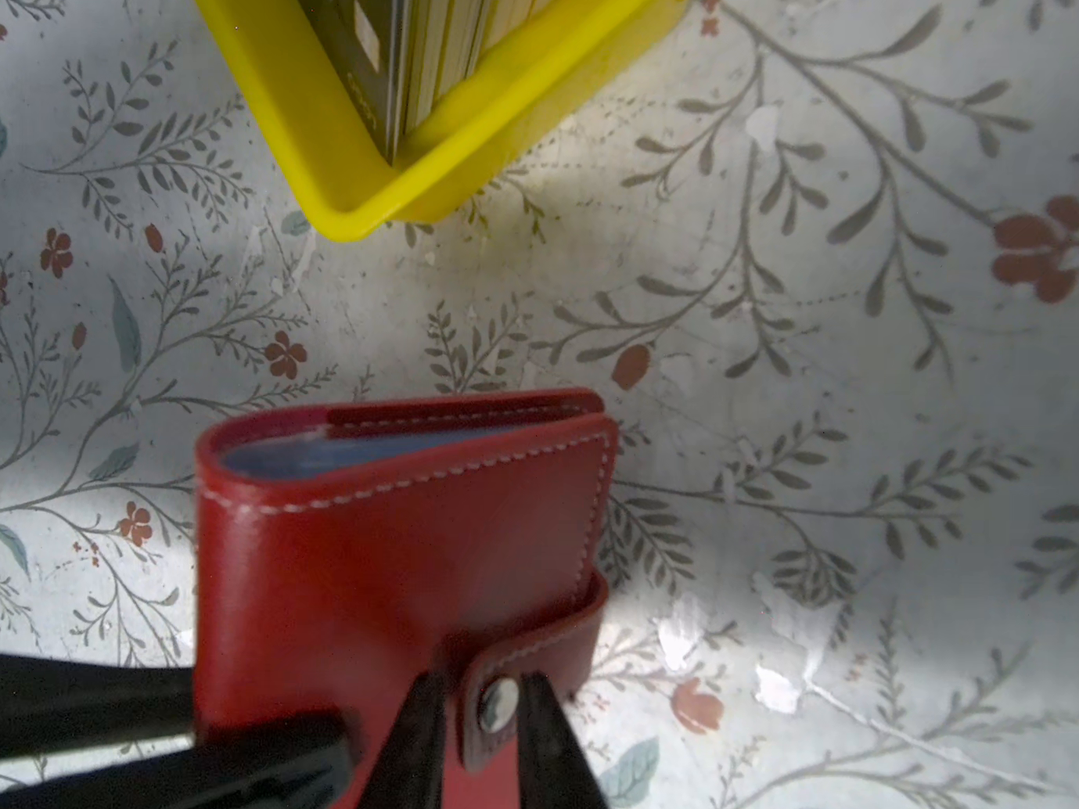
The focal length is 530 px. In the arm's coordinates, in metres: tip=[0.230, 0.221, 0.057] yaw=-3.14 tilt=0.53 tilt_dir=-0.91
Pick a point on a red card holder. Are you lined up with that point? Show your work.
Red card holder: at (370, 572)
Where the gripper would land: (491, 702)
Error right in the image ~ -0.010 m
Error up in the image ~ 0.029 m
Image right, in the arm's axes = (cos(yaw), sin(yaw)) = (cos(-3.14), sin(-3.14)) = (-1.000, -0.002)
Image up, in the arm's axes = (-sin(yaw), cos(yaw)) = (0.002, -1.000)
Move = error right * image right + error up * image up = -0.010 * (-1.000, -0.002) + 0.029 * (0.002, -1.000) = (0.010, -0.029) m
New position = tip + move = (0.230, 0.221) + (0.010, -0.029) = (0.240, 0.192) m
Distance to move = sqrt(0.010**2 + (-0.029)**2) = 0.031 m
Lined up (within 0.02 m)? 0.031 >= 0.02, so no
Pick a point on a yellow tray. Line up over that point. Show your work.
Yellow tray: at (620, 1)
Where the gripper would land: (491, 702)
Error right in the image ~ 0.021 m
Error up in the image ~ 0.112 m
Image right, in the arm's axes = (cos(yaw), sin(yaw)) = (cos(-3.14), sin(-3.14)) = (-1.000, -0.002)
Image up, in the arm's axes = (-sin(yaw), cos(yaw)) = (0.002, -1.000)
Move = error right * image right + error up * image up = 0.021 * (-1.000, -0.002) + 0.112 * (0.002, -1.000) = (-0.021, -0.112) m
New position = tip + move = (0.230, 0.221) + (-0.021, -0.112) = (0.209, 0.109) m
Distance to move = sqrt((-0.021)**2 + (-0.112)**2) = 0.114 m
Lined up before the move (within 0.02 m)? 0.114 >= 0.02, so no
